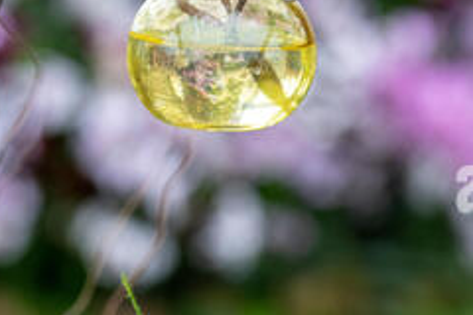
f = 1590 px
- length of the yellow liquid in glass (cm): 7.5
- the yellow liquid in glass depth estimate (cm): 66.3
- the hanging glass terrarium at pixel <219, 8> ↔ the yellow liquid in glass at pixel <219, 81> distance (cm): 3.1
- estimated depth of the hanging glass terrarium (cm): 66.8
